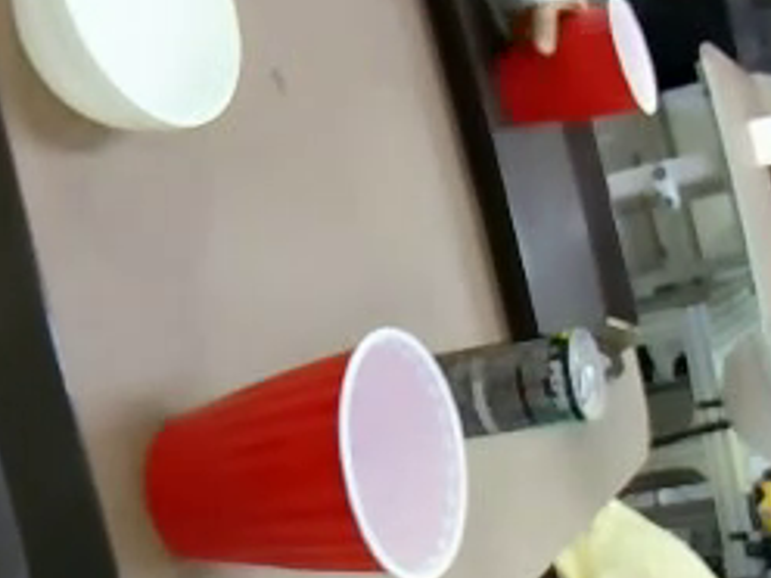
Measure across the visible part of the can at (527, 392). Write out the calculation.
Real size ≈ 4.7 cm
Edges: (517, 342), (534, 428)
Apparent size = sqrt((534 - 517)^2 + (428 - 342)^2) = 88 px
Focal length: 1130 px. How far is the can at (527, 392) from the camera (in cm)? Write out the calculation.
Distance from the camera = focal length * real size / apparent size = 1130 * 4.7 / 88 = 60.4 cm
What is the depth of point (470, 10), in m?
0.867
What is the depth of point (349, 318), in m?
0.617
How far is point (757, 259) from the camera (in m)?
2.131
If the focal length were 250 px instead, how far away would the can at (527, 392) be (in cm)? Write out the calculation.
Distance from the camera = focal length * real size / apparent size = 250 * 4.7 / 88 = 13.4 cm
